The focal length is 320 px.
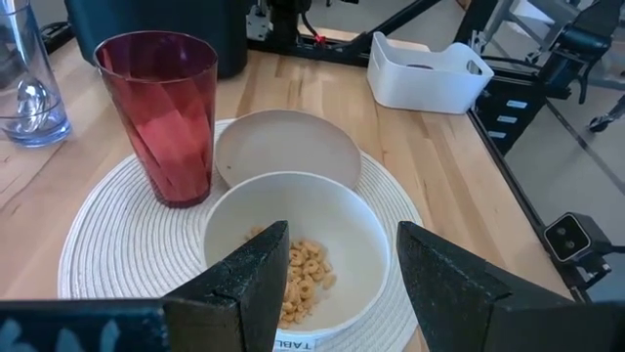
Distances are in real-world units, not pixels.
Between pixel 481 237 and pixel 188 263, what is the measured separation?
33.0 cm

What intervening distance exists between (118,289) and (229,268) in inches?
10.28

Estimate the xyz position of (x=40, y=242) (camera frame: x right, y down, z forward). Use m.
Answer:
(-0.254, 0.059, 0.289)

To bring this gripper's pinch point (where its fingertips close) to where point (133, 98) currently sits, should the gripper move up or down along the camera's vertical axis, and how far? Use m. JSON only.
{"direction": "up", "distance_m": 0.079}

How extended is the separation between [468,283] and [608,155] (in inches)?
118.78

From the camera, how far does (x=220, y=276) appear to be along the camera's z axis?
2.63 inches

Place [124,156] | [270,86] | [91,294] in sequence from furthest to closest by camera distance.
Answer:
[270,86]
[124,156]
[91,294]

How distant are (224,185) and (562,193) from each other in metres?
2.187

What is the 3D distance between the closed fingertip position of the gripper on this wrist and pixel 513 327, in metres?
0.061

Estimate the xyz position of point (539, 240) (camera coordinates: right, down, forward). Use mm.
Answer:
(278, 75, 389)

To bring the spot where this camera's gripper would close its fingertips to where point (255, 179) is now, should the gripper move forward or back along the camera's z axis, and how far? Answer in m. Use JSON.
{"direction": "forward", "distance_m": 0.176}

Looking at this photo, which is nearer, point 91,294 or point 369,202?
point 91,294

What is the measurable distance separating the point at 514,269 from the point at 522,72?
560mm

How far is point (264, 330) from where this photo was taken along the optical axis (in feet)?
0.246

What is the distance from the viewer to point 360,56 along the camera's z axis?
2.124 feet

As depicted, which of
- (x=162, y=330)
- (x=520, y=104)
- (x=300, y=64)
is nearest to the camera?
(x=162, y=330)

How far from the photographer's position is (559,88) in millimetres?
685

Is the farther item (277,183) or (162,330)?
(277,183)

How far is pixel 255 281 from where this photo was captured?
67mm

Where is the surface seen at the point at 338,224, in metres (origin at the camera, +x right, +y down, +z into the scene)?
(0.022, 0.043, 0.303)

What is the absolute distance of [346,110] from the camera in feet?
1.748

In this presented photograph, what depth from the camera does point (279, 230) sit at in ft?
0.318

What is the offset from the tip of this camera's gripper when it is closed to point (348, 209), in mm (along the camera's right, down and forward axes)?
(20, 9, 185)

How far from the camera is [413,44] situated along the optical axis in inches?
30.42

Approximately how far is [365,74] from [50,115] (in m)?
0.512

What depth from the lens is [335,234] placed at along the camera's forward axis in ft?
1.008

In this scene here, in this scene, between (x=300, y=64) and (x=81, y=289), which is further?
(x=300, y=64)
